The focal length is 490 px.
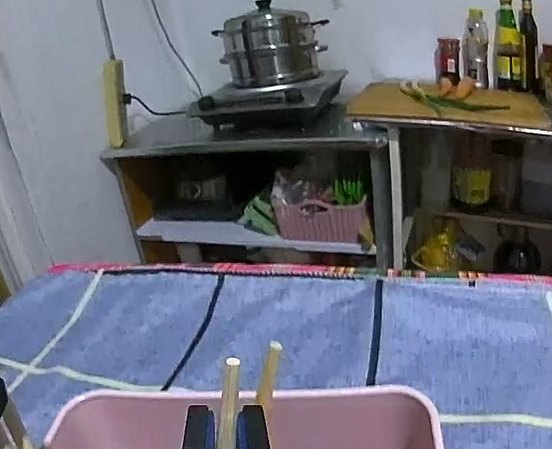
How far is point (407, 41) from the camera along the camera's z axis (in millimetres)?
1329

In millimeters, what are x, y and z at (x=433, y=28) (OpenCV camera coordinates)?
(455, -568, 1281)

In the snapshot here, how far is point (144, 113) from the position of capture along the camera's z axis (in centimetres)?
140.2

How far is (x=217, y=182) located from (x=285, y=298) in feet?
3.001

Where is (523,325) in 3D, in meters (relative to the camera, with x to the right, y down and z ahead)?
(0.217, 0.079, 0.383)

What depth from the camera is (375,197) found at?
107.5 centimetres

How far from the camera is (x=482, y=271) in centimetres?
138.2

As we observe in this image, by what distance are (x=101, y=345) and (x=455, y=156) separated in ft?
3.649

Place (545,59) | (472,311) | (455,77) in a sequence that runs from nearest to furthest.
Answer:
(472,311)
(545,59)
(455,77)

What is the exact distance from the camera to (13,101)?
3.244 ft

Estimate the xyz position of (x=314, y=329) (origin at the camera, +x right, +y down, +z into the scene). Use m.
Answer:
(0.034, 0.090, 0.419)

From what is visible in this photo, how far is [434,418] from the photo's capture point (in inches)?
6.10

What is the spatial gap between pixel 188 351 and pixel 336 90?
3.361ft

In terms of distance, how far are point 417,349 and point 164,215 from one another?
1114 mm

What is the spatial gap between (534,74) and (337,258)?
75.4 cm

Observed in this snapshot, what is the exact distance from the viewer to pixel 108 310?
48.7 cm

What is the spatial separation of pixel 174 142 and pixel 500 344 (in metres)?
0.991

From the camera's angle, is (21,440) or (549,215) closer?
(21,440)

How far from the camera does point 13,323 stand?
1.622 feet

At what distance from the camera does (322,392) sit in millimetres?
176

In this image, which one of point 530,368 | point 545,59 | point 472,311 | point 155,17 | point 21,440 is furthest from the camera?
point 155,17

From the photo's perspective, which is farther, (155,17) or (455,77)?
(155,17)

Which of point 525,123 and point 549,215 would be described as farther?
point 549,215
